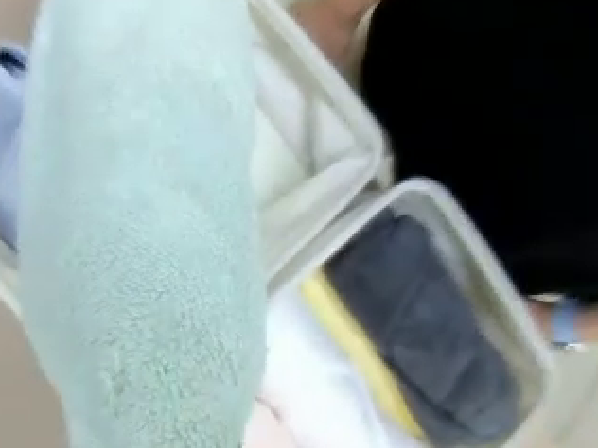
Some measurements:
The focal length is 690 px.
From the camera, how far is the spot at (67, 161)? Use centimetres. Roughly 16 centimetres
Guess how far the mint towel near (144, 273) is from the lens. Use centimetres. Roughly 13 centimetres
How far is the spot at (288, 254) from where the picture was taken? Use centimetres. Roughly 48 centimetres
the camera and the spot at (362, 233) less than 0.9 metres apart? Yep
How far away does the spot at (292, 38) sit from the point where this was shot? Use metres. Roughly 0.50 metres
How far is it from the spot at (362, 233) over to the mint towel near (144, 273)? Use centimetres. Roughly 36 centimetres
